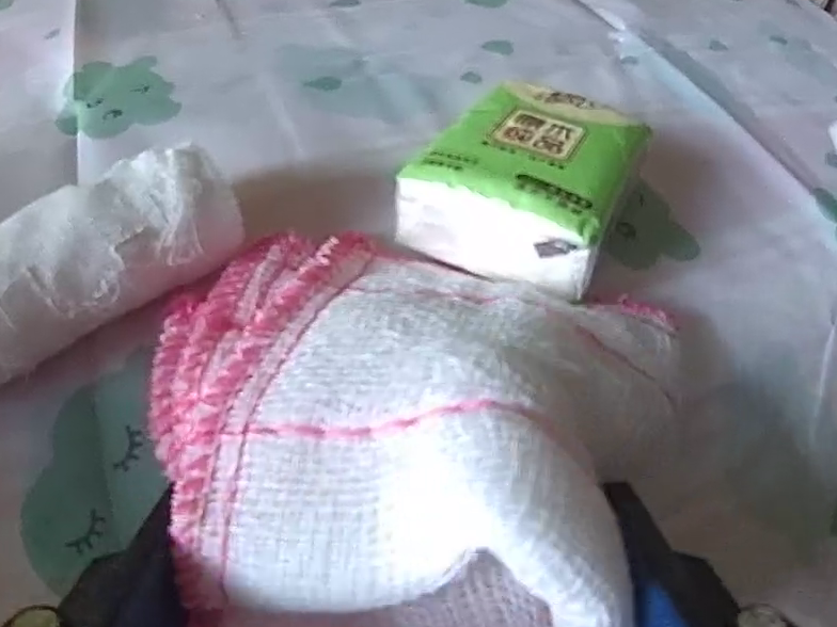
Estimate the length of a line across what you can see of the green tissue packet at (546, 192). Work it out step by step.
Physical span ≈ 4.8 cm
Opposite edges: (428, 145), (613, 219)
Span in pixels = sqrt((613 - 428)^2 + (219 - 145)^2) = 199 px
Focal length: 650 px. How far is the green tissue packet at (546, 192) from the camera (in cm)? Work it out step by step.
Distance from the camera = focal length * physical span / span in pixels = 650 * 4.8 / 199 = 15.7 cm
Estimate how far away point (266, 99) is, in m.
0.209
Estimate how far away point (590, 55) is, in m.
0.254
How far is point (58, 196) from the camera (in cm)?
13.4
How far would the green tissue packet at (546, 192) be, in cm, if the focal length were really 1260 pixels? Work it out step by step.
Distance from the camera = focal length * physical span / span in pixels = 1260 * 4.8 / 199 = 30.4 cm
